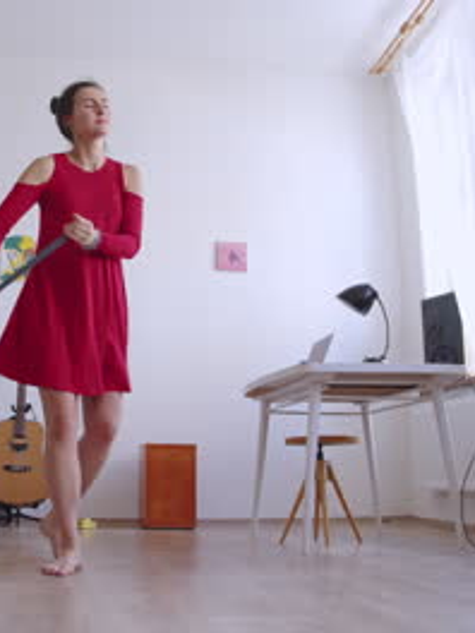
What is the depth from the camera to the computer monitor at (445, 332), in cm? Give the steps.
Edges: (441, 293), (445, 363)
Physical size across the view: about 30.3 cm
Size in pixels = sqrt((445 - 441)^2 + (363 - 293)^2) = 70 px
Focal length: about 810 px
Distance from the camera = focal length * physical size / size in pixels = 810 * 30.3 / 70 = 350.6 cm
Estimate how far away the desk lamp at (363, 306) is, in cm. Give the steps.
Edges: (353, 284), (386, 360)
Physical size across the view: about 37.6 cm
Size in pixels = sqrt((386 - 353)^2 + (360 - 284)^2) = 83 px
Distance from the camera = focal length * physical size / size in pixels = 810 * 37.6 / 83 = 366.9 cm
